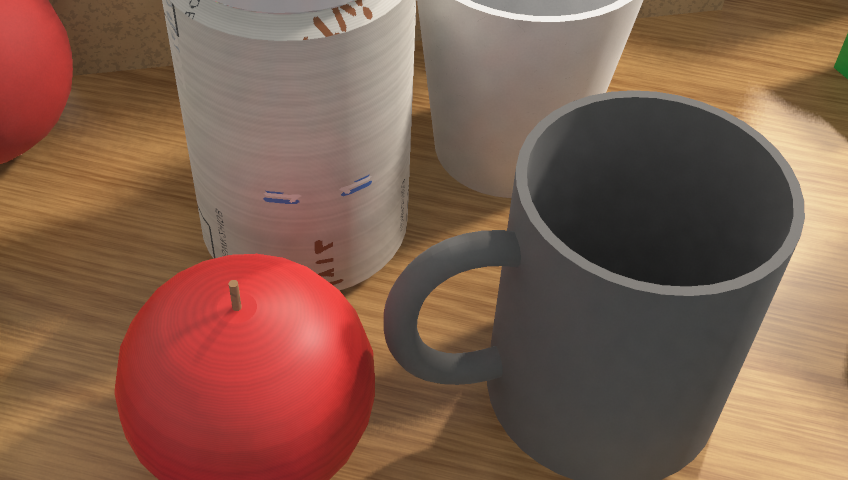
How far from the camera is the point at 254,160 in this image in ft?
1.065

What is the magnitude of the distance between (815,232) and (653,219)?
0.322 ft

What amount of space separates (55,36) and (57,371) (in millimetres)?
125

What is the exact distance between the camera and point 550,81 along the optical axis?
362 mm

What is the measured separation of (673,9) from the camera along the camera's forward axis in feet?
1.633

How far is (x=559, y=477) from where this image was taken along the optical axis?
0.335 metres

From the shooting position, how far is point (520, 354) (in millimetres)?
313

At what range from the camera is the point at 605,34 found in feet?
1.156

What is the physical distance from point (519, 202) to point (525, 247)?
12mm

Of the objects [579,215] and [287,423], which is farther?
[579,215]

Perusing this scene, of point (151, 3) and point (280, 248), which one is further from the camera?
point (151, 3)

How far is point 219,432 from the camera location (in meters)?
0.277

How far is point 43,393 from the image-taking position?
1.142 ft

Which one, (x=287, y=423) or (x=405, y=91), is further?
(x=405, y=91)

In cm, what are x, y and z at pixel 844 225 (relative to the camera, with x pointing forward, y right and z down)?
(41.3, 16.3, -0.6)

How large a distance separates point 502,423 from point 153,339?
11.9 centimetres

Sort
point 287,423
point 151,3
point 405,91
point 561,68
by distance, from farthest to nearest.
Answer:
1. point 151,3
2. point 561,68
3. point 405,91
4. point 287,423

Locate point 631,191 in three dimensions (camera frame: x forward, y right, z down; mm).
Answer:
(341, 66, -16)

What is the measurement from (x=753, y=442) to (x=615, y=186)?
0.311 ft

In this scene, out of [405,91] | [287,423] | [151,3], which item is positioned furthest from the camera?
[151,3]

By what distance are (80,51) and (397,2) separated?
0.198 m

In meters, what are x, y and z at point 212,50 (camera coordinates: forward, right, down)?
(0.298, -0.059, -0.053)

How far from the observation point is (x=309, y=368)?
28.4 cm
